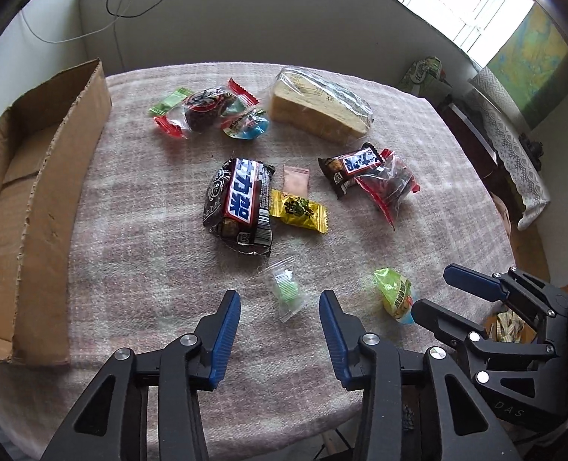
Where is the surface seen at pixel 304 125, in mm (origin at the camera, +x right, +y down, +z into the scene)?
(21, -105, 212)

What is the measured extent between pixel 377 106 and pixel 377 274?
267 mm

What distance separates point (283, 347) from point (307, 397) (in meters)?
0.041

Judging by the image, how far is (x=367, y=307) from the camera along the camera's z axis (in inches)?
6.27

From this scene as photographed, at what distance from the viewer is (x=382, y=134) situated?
0.261 metres

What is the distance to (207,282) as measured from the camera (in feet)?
0.454

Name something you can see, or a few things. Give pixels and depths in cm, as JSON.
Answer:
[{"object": "round pink-cloth tabletop", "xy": [154, 258], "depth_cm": 13.4}]

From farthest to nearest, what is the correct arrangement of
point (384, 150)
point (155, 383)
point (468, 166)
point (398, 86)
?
point (398, 86)
point (468, 166)
point (384, 150)
point (155, 383)

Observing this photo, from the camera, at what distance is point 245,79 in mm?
240

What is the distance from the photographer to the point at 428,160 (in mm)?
269

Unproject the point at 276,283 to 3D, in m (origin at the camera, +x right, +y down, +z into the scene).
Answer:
(-0.005, 0.035, 0.147)

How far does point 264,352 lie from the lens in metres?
0.129

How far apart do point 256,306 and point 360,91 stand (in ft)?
1.101

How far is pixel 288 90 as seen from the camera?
192mm

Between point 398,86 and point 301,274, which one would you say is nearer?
point 301,274

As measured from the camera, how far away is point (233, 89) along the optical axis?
0.604 feet

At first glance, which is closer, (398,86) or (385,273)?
(385,273)

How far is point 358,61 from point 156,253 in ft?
2.844
